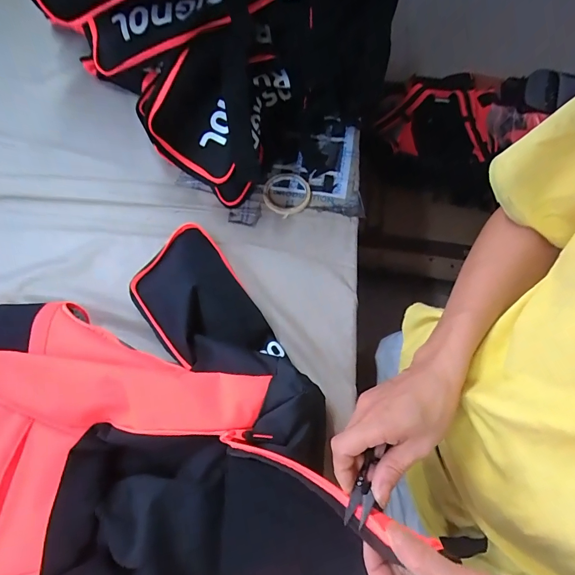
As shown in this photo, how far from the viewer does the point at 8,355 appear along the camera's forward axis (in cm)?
52.5

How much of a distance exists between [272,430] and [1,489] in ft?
1.189

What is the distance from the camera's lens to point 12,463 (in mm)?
491

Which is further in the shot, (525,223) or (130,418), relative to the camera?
(130,418)

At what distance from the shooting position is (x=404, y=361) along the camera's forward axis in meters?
0.574

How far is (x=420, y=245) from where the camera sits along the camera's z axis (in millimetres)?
1379

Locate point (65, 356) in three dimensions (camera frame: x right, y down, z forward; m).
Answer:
(-0.298, 0.093, 0.505)

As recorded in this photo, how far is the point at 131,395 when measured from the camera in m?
0.464

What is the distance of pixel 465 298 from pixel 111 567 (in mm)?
481

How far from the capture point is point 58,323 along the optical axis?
534mm

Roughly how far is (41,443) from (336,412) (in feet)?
1.341

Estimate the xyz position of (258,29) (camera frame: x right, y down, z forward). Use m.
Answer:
(-0.046, -0.409, 0.604)

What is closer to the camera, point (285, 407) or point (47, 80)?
point (285, 407)

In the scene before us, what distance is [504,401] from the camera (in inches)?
12.37

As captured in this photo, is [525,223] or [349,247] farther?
[349,247]

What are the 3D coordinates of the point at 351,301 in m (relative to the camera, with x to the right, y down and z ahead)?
(0.111, 0.025, 0.649)

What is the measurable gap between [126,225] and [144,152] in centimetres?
16.6

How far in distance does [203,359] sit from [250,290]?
17.6cm

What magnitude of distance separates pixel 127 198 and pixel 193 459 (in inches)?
20.32

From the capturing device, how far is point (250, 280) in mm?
659

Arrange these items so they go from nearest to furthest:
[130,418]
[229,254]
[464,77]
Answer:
1. [130,418]
2. [229,254]
3. [464,77]

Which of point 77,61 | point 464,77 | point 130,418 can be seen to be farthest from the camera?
point 464,77

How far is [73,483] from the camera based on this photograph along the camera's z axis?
468 mm
